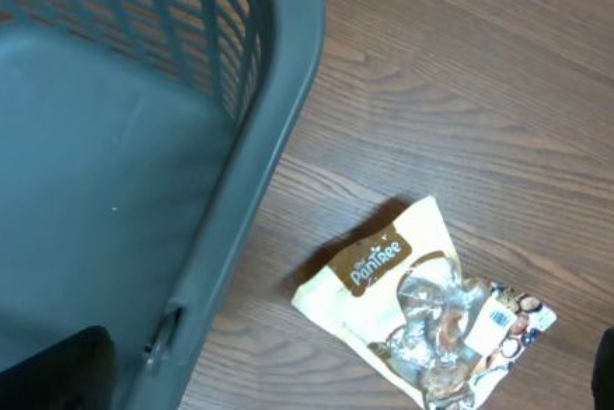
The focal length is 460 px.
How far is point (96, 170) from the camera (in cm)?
39.4
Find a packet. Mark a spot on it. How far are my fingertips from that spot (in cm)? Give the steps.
Where the fingertips would meet: at (344, 353), depth: about 9.5 cm
Packet: at (440, 326), depth: about 41.6 cm
Forward = object depth - fingertip depth = 41.6 - 9.5 = 32.1 cm
Right of the fingertips: about 8.5 cm
Down from the fingertips: about 8.9 cm
Total distance = sqrt(forward^2 + right^2 + down^2) = sqrt(32.1^2 + 8.5^2 + 8.9^2) = 34.4 cm
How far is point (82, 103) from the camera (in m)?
0.394
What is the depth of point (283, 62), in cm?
15.7
